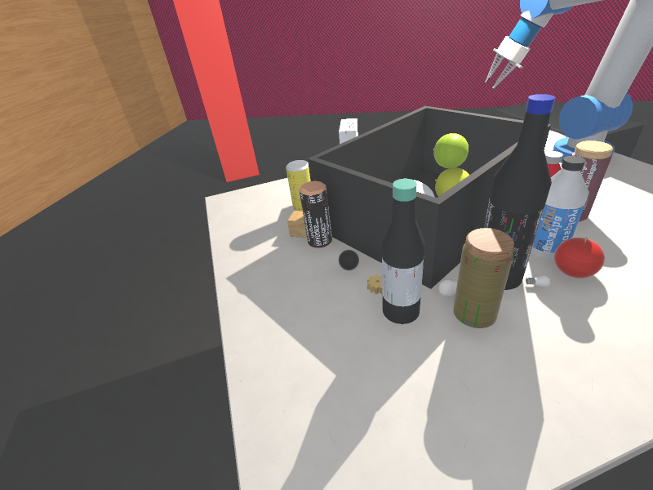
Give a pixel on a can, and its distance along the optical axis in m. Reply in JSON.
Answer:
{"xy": [316, 214], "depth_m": 0.693}

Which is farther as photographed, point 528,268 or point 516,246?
point 528,268

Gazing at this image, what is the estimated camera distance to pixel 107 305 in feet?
5.324

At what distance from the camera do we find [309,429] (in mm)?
442

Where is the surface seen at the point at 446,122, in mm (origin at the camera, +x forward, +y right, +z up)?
(872, 297, 301)

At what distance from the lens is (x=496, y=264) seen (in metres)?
0.461

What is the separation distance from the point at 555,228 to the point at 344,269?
37.2 centimetres

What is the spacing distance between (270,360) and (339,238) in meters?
0.313

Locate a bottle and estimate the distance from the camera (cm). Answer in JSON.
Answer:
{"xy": [522, 187], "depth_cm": 49.0}

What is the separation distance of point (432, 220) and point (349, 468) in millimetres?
350

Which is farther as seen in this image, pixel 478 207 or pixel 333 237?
pixel 333 237

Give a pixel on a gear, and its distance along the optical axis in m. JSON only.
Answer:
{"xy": [375, 284], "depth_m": 0.621}

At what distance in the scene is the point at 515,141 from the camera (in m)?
0.773

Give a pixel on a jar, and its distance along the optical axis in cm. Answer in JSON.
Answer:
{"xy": [482, 277], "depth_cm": 47.6}

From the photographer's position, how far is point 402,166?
0.917 metres

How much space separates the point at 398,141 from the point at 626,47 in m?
0.507

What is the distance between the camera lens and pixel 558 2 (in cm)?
94.5

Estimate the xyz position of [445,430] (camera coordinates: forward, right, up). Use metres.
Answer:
(0.425, 0.143, -0.223)

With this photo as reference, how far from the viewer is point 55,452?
1.098 metres

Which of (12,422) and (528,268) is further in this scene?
(12,422)

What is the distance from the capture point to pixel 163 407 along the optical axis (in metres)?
1.181
